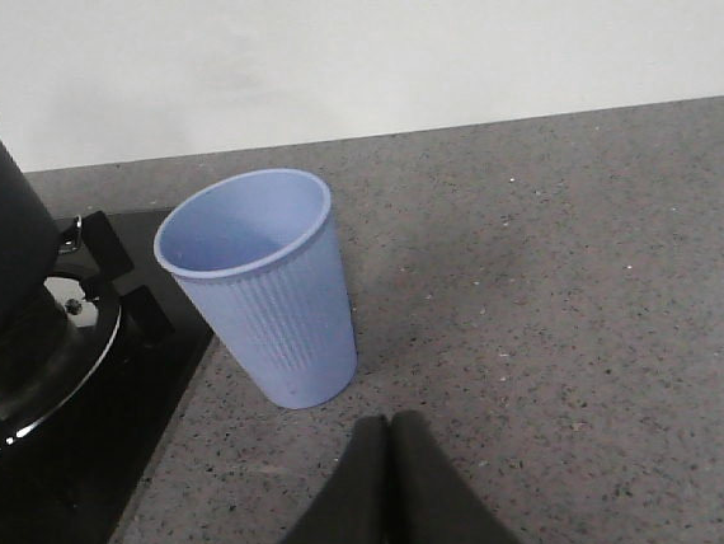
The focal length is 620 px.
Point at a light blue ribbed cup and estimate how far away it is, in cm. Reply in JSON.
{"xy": [249, 247], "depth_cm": 32.8}
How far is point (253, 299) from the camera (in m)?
0.27
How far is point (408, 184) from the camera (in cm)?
47.7
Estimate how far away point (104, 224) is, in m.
0.41
